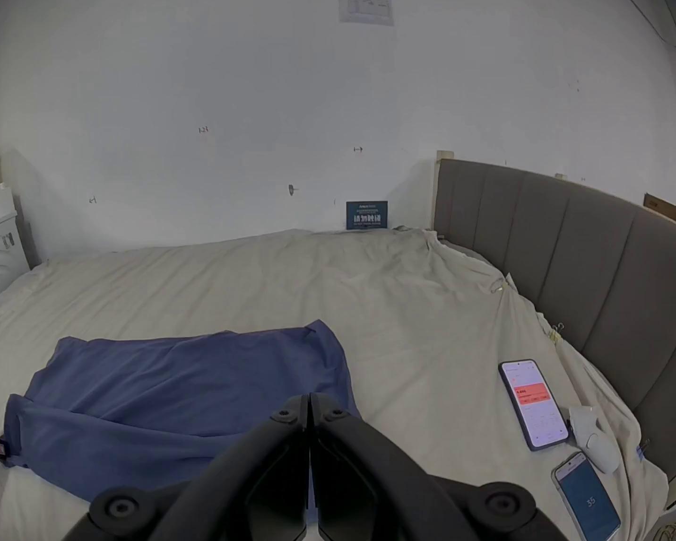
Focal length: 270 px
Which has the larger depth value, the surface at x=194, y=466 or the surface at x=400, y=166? surface at x=400, y=166
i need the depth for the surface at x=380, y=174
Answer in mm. 1053
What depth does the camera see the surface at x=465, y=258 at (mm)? 709
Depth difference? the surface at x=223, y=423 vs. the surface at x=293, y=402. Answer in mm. 203
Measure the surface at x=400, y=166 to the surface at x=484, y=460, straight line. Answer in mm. 1041
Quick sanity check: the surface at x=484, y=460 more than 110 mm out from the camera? yes
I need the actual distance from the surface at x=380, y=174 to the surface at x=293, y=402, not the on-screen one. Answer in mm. 1073
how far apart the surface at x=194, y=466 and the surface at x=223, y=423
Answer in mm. 75
